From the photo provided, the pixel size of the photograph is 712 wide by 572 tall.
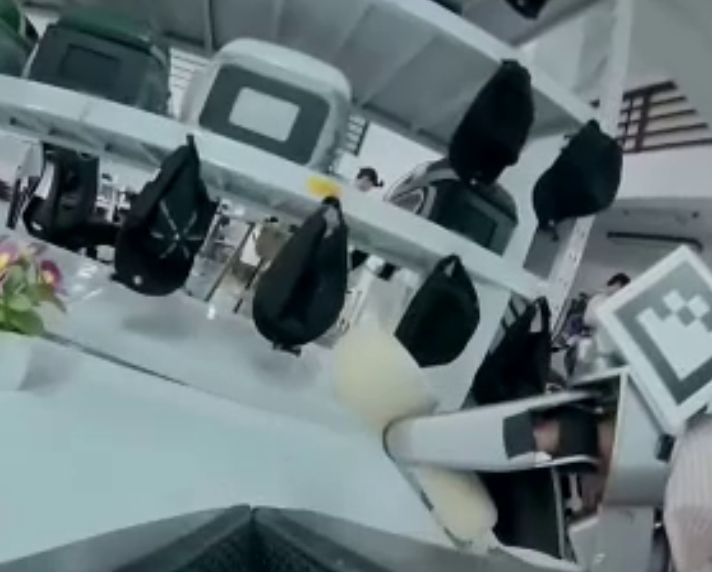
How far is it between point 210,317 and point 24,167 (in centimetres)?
163.1

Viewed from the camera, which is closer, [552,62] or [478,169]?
[478,169]

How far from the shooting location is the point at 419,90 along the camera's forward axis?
1054 millimetres

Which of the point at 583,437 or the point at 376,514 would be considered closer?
the point at 583,437

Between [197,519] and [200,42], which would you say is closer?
[197,519]

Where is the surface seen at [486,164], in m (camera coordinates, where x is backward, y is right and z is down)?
(-0.746, 0.252, -0.229)

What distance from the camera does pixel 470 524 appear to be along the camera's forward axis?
0.202 metres

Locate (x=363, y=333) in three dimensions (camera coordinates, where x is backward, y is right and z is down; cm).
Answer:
(-23.8, 0.5, 2.9)

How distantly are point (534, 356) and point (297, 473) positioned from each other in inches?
24.33

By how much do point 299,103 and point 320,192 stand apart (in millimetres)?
197

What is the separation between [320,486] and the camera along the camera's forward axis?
1.318 ft

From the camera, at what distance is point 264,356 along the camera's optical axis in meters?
0.895

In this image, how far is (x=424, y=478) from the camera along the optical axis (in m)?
0.213

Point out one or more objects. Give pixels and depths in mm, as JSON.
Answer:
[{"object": "fan", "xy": [396, 376], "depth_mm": 223}]

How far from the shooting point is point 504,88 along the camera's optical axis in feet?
2.296

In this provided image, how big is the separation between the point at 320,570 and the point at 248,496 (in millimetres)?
296

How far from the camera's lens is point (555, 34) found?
3.778 feet

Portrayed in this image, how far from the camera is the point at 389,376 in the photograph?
22.3cm
